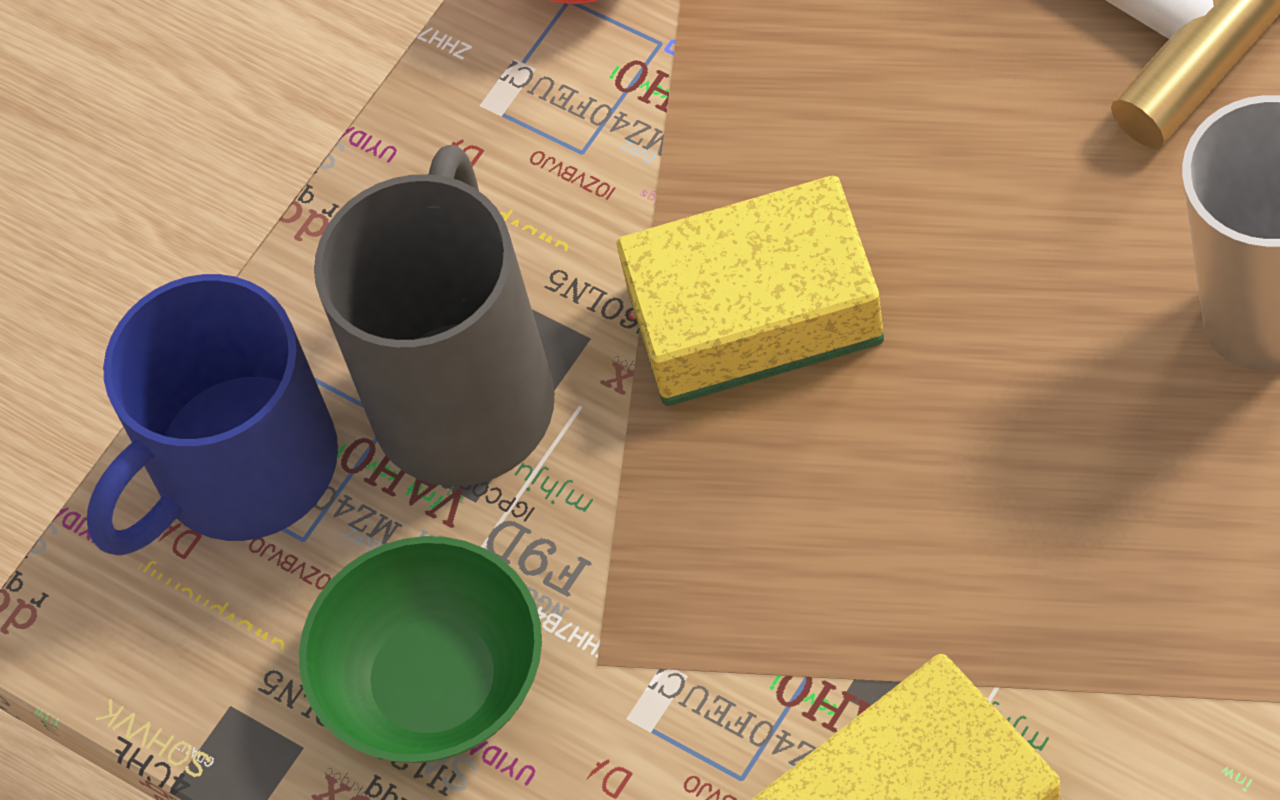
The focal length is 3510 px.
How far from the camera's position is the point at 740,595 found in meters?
1.366

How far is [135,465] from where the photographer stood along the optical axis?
1344 mm

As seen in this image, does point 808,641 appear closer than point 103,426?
Yes

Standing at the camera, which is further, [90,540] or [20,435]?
[20,435]

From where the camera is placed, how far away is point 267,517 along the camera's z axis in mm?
1391

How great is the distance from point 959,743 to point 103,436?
111.4 centimetres

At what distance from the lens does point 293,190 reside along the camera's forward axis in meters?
2.375

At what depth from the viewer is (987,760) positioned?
129.3 cm

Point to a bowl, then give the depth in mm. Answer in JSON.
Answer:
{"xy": [420, 649], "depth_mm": 1367}

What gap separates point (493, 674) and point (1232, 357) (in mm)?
316

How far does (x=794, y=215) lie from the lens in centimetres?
139.8

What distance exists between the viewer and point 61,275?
236.5cm

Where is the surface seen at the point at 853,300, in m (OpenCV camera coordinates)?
(0.084, -0.039, 1.377)

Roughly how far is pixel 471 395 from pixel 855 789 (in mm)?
210

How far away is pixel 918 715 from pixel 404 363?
0.232 m

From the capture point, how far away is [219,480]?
1.357m

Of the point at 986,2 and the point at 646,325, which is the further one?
the point at 986,2

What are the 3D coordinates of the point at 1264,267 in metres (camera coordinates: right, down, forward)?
(0.231, -0.049, 1.298)
